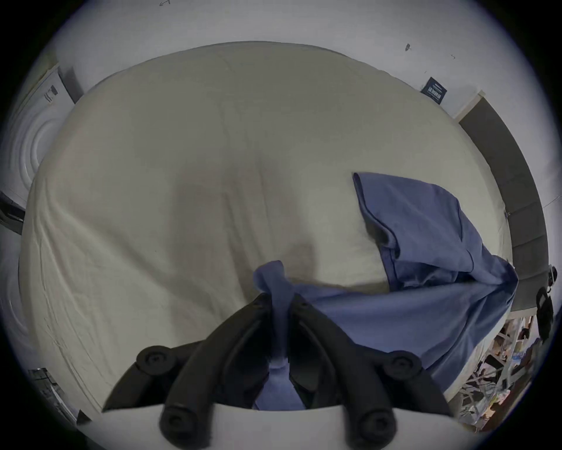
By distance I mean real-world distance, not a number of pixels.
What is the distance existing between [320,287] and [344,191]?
0.306 feet

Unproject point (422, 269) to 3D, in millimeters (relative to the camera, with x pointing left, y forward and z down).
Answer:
(-157, 136, 49)

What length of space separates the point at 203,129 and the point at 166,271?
0.501 feet

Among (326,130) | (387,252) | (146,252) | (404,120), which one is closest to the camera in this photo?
(146,252)

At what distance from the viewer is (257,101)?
7.14 inches

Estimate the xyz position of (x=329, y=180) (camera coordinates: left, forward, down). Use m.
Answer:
(-0.047, 0.155, -0.044)

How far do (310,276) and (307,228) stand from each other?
3.9 cm

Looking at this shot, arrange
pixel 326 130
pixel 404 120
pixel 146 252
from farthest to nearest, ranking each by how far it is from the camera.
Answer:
pixel 404 120 > pixel 326 130 > pixel 146 252

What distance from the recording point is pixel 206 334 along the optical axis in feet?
0.335

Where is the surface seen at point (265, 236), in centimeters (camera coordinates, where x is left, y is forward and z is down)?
(1.2, 13.0, 0.8)

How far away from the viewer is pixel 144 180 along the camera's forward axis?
12.8 cm

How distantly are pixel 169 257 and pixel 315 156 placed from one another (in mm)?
168

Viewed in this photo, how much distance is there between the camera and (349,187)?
0.513 ft

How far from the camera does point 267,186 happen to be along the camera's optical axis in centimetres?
14.3

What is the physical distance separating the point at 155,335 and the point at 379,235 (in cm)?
22.6

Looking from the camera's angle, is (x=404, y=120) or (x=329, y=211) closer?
(x=329, y=211)

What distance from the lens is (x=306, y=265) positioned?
0.128 meters

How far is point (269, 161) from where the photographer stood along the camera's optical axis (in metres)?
0.151

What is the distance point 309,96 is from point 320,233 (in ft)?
0.709

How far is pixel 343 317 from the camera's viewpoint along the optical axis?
0.383ft

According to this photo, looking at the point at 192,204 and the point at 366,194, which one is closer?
the point at 192,204

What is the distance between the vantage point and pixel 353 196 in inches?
6.06

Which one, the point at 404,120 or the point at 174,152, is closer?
the point at 174,152
